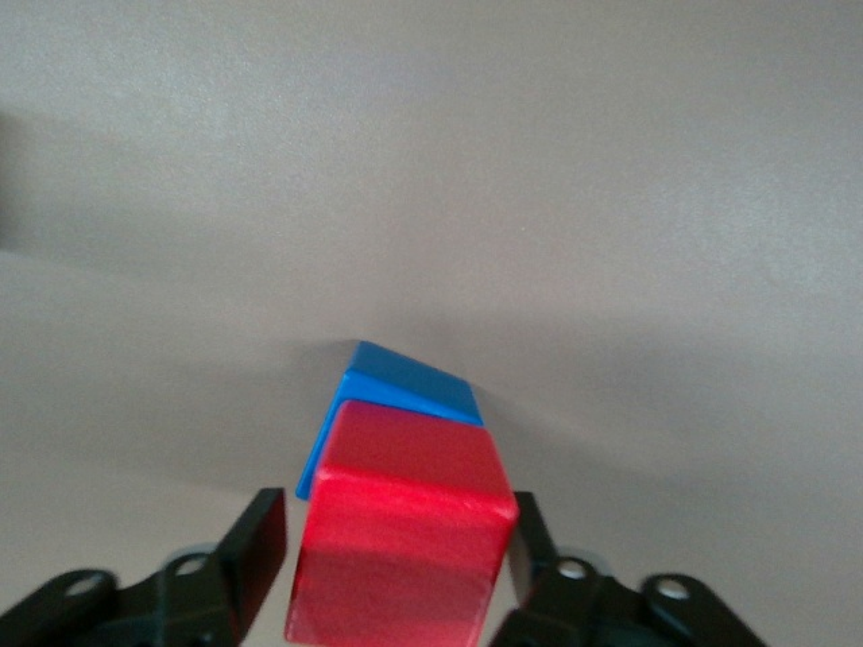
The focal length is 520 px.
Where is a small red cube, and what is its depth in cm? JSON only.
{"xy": [401, 538], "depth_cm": 12.7}
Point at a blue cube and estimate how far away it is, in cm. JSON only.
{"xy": [403, 392], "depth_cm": 17.7}
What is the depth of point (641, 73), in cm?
20.1
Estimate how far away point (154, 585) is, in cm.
10.8
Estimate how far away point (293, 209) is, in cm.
20.8
